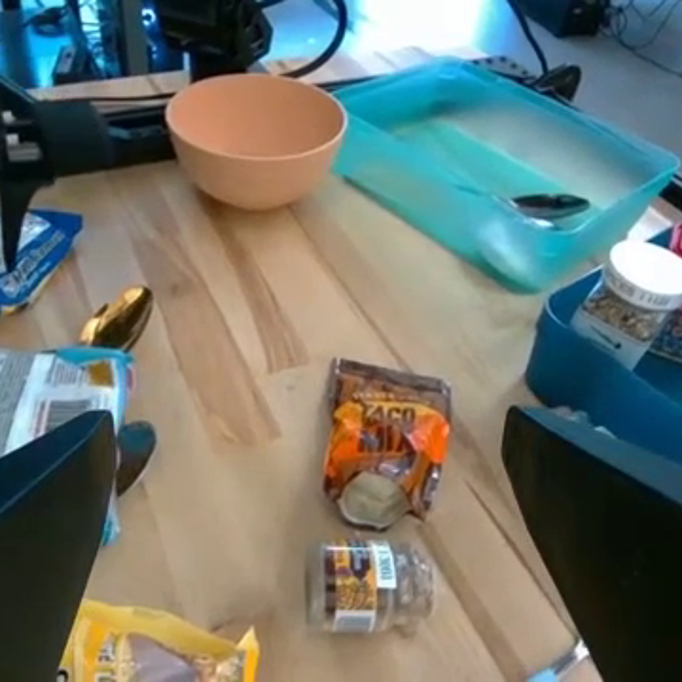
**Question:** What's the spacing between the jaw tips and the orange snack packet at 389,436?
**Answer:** ~254 mm.

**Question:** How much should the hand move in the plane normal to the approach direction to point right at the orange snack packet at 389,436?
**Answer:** 59 mm to the right, then 123 mm down.

